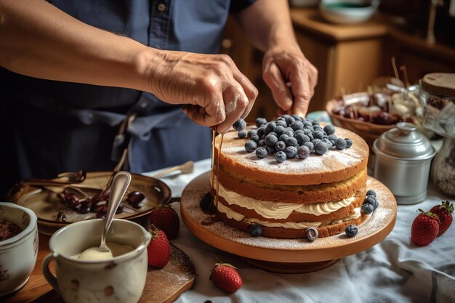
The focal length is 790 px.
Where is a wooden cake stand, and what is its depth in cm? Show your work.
Position in the image: (286, 248)
Edges: (187, 227), (384, 237)
Apparent size = sqrt((384 - 187)**2 + (237 - 227)**2) = 197 px
Real size ~ 26.4 cm
Distance = focal length * real size / apparent size = 790 * 26.4 / 197 = 105.9 cm
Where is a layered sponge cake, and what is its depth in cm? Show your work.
Position in the image: (291, 187)
Edges: (212, 187), (365, 189)
Apparent size = sqrt((365 - 212)**2 + (189 - 187)**2) = 153 px
Real size ~ 20.8 cm
Distance = focal length * real size / apparent size = 790 * 20.8 / 153 = 107.4 cm
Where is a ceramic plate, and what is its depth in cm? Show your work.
Position in the image: (91, 187)
Edges: (11, 200), (169, 193)
Apparent size = sqrt((169 - 11)**2 + (200 - 193)**2) = 158 px
Real size ~ 23.8 cm
Distance = focal length * real size / apparent size = 790 * 23.8 / 158 = 119.0 cm
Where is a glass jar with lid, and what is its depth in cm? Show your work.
Position in the image: (441, 125)
Edges: (435, 73), (448, 195)
Apparent size = sqrt((448 - 435)**2 + (195 - 73)**2) = 123 px
Real size ~ 19.5 cm
Distance = focal length * real size / apparent size = 790 * 19.5 / 123 = 125.2 cm
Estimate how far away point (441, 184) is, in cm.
127.4
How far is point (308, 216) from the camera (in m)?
1.08
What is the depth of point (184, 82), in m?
1.06
